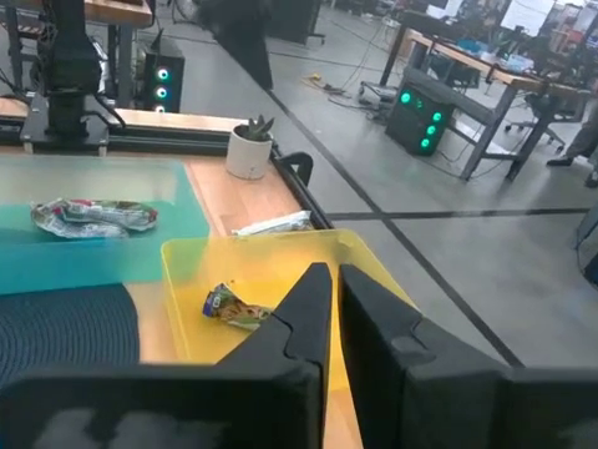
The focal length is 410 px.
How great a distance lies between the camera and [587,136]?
161.46 inches

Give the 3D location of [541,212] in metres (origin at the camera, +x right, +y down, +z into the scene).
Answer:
(1.944, -0.096, 3.237)

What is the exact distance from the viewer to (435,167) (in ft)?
11.418

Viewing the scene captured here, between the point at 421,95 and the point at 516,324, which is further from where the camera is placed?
the point at 421,95

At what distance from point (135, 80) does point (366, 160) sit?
1.793 m

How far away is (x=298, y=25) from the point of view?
19.172 feet

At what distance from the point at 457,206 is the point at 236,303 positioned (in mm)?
2810

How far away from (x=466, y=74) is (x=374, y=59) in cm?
231.1

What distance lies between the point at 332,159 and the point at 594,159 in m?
2.950

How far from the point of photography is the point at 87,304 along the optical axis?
1.368 ft

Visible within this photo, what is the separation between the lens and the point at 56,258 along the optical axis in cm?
39.7

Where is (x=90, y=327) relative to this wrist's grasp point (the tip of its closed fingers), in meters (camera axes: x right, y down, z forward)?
(-0.217, 0.085, 0.287)

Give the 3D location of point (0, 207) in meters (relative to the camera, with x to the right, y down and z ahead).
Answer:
(-0.382, -0.021, 0.500)

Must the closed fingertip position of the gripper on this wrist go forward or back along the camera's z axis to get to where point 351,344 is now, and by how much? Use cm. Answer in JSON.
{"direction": "back", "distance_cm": 1.9}

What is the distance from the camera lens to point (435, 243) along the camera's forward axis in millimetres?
2438

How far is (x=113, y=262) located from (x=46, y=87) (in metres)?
0.351

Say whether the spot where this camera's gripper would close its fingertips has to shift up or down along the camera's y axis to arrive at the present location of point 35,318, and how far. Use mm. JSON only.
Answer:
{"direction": "down", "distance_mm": 75}

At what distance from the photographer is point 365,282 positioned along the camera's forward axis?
3.77 inches

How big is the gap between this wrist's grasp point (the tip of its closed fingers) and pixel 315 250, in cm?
43.0

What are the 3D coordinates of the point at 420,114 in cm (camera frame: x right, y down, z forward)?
(106.9, -97.3, 354.4)

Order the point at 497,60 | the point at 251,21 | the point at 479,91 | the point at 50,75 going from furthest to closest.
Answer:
the point at 479,91 → the point at 497,60 → the point at 50,75 → the point at 251,21

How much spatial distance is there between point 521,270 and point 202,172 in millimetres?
2339

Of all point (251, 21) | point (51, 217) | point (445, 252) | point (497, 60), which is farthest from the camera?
point (497, 60)

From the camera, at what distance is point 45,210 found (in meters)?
0.476

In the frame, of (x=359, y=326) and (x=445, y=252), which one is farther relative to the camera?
(x=445, y=252)

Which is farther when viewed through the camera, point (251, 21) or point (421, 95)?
point (421, 95)

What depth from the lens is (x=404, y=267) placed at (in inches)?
84.38
